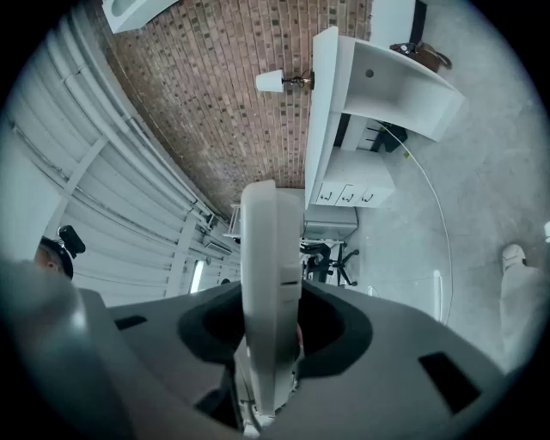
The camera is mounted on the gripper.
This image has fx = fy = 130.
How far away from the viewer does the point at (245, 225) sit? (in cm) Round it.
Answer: Depth: 7 cm.
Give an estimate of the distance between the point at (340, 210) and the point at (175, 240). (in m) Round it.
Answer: About 2.69 m apart.
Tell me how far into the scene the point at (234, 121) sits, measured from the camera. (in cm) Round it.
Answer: 101 cm, roughly.
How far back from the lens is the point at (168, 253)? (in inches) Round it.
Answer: It's 72 in away.
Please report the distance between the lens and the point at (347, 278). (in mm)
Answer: The depth is 1433 mm.
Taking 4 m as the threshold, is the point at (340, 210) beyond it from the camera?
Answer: No
